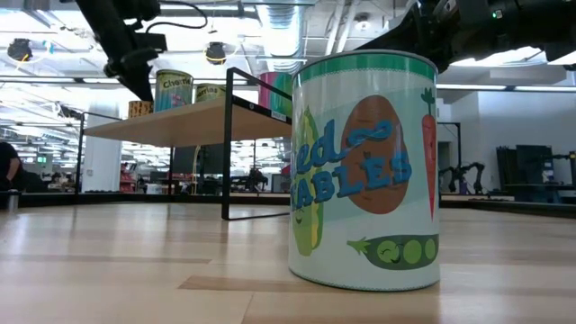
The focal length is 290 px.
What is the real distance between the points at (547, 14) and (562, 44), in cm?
3.9
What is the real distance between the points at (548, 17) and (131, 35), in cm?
60.2
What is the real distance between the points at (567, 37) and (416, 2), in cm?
14.9
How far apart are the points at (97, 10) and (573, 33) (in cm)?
65.0
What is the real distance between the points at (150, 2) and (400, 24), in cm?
50.2
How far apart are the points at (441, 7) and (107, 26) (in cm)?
52.6
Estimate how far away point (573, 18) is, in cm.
27.1
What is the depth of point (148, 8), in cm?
57.4
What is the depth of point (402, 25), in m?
0.291
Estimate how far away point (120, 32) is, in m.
0.525
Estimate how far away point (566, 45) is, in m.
0.282
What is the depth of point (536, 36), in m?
0.283
